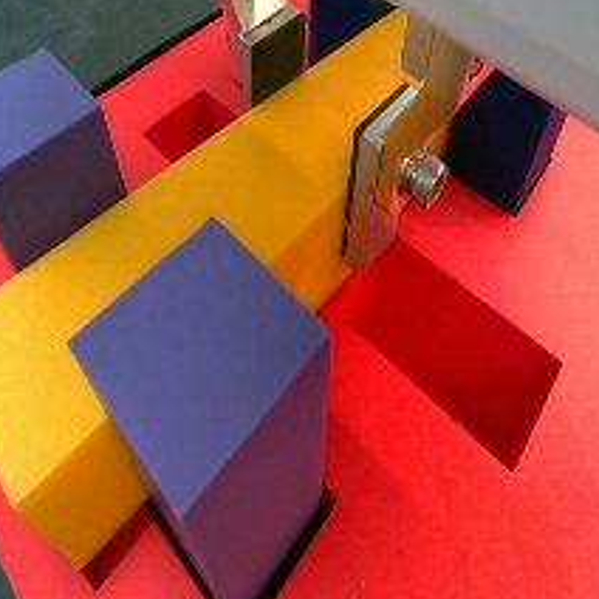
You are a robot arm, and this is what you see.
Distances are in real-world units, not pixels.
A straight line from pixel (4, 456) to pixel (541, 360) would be 14 cm long.
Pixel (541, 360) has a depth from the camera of 14 cm.
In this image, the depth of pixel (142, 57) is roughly 30 cm.
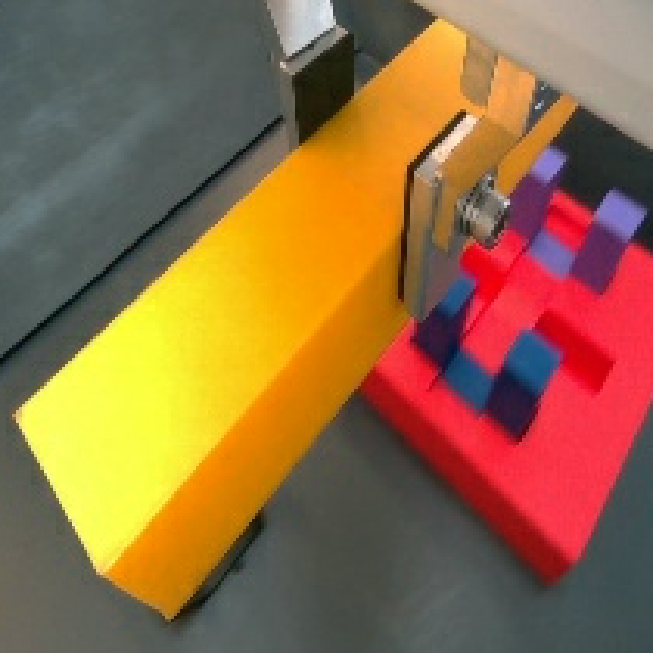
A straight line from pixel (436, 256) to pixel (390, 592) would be 29 cm long.
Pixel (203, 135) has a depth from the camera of 55 cm.
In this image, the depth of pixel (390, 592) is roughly 37 cm.
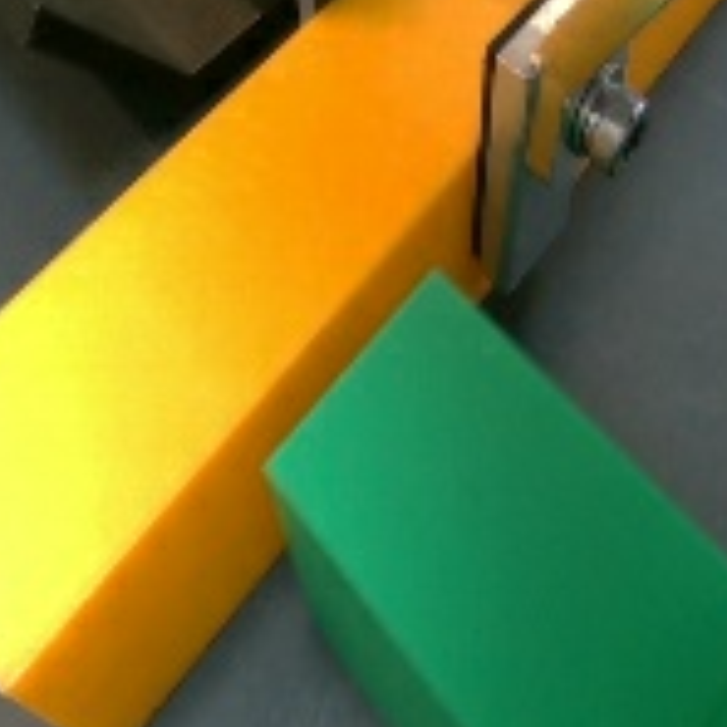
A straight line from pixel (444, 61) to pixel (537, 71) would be 3 cm long.
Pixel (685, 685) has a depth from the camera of 8 cm.
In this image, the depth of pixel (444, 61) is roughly 13 cm.
